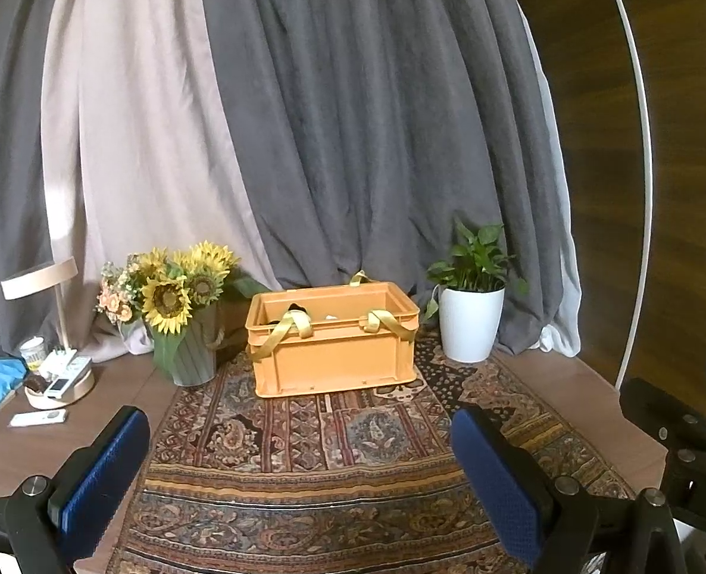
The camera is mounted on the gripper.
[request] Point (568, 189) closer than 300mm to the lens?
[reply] Nope.
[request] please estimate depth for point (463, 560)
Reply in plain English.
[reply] Point (463, 560) sits about 301mm away.
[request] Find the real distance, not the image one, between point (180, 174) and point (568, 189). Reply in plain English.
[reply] Roughly 838mm.
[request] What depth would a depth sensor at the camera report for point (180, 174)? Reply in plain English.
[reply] I'd say 688mm.
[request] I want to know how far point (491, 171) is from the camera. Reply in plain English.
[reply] 701mm from the camera.
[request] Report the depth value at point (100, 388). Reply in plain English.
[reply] Depth: 635mm.
